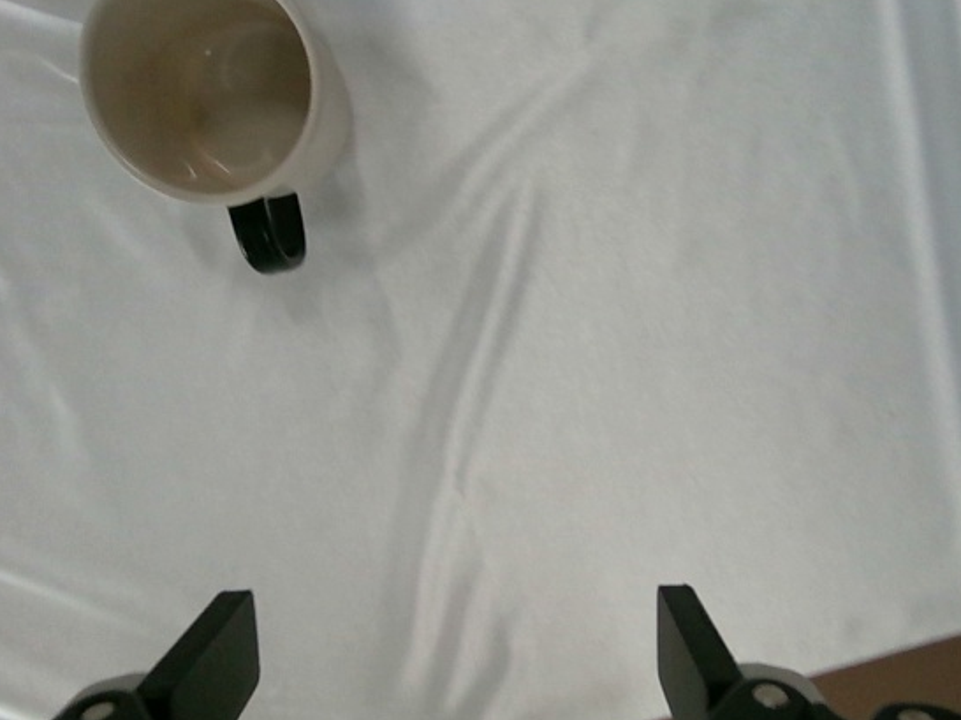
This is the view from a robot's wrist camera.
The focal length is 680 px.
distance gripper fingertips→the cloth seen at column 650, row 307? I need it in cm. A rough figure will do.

24cm in a straight line.

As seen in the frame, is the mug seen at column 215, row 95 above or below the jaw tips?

The mug seen at column 215, row 95 appears above the jaw tips in the frame.

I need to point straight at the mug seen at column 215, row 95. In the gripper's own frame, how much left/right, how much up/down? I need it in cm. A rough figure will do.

The gripper should go 13cm to the left and 16cm up.

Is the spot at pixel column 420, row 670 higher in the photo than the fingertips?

No.

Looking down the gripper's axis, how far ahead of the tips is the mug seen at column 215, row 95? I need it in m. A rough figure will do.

Approx. 0.19m.

